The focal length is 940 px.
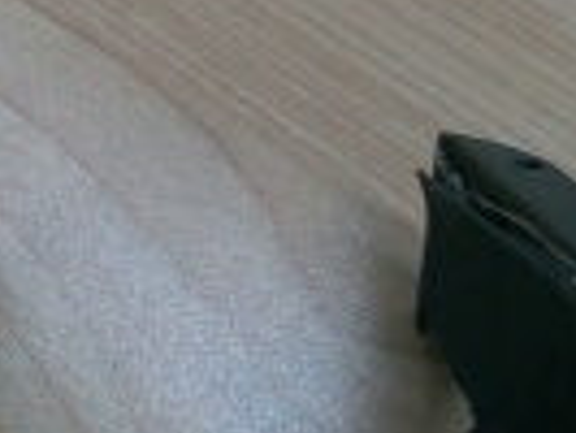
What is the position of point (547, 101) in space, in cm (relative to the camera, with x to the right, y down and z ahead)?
(3.3, -1.5, 12.9)

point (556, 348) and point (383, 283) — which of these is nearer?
point (556, 348)

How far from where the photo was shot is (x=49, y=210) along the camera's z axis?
112mm

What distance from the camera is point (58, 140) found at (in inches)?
4.54

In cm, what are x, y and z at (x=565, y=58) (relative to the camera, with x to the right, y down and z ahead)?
(3.6, -2.1, 13.2)

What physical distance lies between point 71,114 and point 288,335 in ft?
0.13

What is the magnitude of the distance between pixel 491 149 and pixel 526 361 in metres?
0.02

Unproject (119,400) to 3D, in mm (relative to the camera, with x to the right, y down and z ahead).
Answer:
(-19, 21, 105)

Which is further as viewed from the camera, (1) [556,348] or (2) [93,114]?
(2) [93,114]

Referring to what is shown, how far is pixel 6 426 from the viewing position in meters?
0.10

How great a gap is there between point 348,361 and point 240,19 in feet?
0.15

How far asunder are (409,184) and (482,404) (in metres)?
0.04

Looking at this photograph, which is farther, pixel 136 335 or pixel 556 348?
pixel 136 335

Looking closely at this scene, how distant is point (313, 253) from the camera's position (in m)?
0.12

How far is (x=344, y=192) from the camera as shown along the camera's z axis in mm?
119

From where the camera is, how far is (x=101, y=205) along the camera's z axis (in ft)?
0.37

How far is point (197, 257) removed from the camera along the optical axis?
4.45 inches

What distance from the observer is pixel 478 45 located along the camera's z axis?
130 millimetres

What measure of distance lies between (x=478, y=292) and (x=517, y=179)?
11mm

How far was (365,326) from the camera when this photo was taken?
0.372 feet

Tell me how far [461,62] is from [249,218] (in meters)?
0.04
